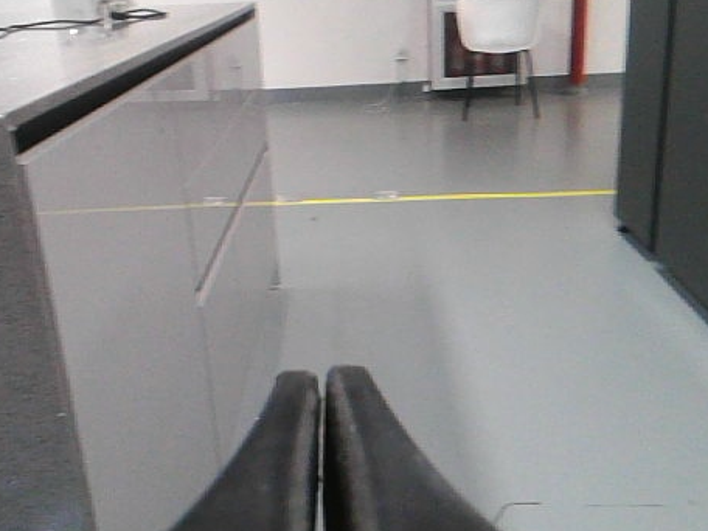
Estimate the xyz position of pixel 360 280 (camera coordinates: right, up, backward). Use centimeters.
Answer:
(2.1, -4.9, -255.4)

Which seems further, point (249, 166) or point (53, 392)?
point (249, 166)

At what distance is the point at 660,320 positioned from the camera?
7.220 ft

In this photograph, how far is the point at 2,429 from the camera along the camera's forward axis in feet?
2.329

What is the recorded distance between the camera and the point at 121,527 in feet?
2.728

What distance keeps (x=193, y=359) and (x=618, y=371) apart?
117.9 centimetres

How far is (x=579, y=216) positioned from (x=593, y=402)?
1.387 meters

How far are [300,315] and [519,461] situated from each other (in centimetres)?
89.2

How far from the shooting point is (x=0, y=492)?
733 mm

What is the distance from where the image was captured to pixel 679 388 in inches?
73.32

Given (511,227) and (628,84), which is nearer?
(628,84)

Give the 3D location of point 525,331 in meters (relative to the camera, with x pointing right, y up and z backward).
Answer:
(0.475, -0.183, -2.167)

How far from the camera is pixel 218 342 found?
1410 mm

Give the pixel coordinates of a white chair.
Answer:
[496,30]

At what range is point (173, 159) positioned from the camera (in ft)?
3.704

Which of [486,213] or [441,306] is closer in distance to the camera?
[441,306]

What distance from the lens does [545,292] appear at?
2401 mm

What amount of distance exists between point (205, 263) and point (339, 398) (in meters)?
1.246
